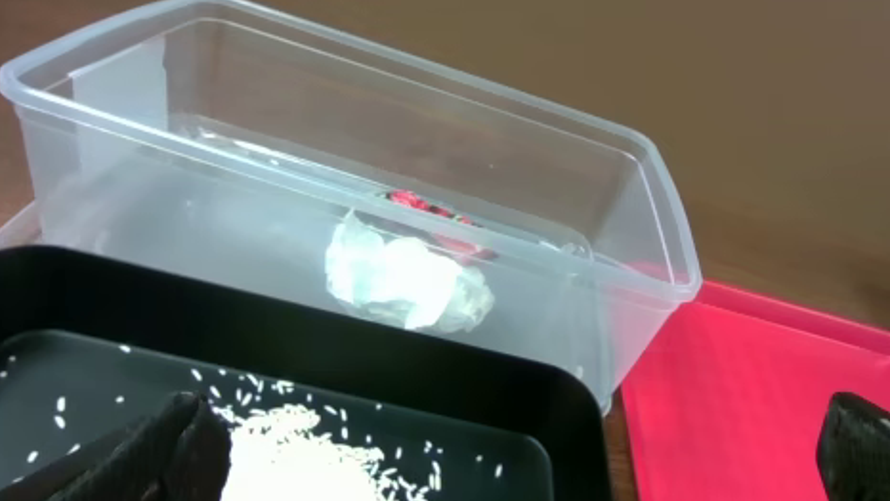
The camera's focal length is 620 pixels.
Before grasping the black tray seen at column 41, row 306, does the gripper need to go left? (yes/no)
yes
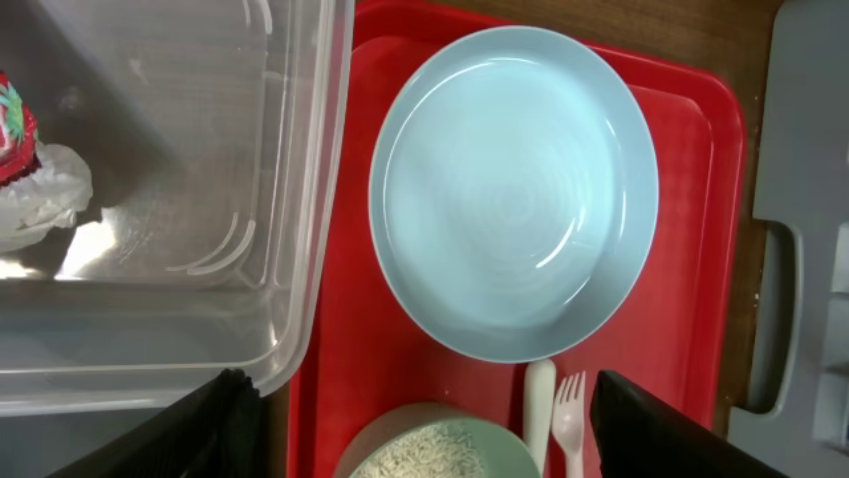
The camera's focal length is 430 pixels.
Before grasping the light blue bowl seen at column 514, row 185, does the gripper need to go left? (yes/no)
no
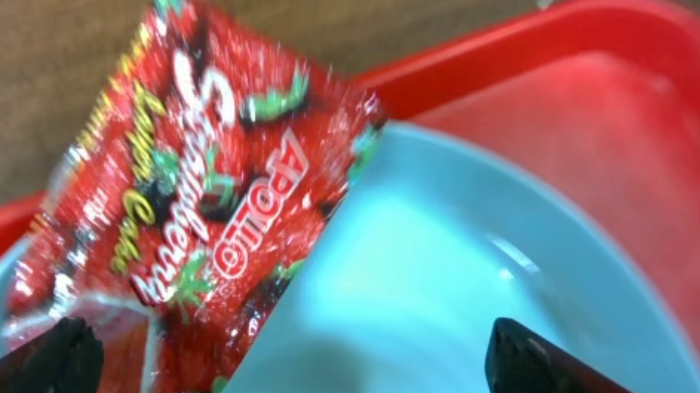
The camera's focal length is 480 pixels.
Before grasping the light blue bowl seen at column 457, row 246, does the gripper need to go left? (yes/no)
no
